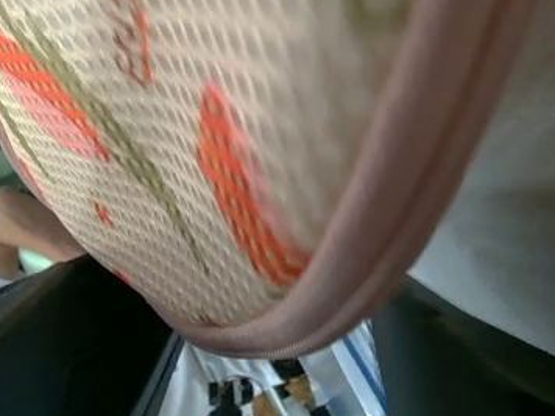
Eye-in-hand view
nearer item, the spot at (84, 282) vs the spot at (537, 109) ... spot at (537, 109)
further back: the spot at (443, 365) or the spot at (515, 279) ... spot at (515, 279)
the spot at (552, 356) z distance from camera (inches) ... 4
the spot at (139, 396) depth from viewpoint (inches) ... 6
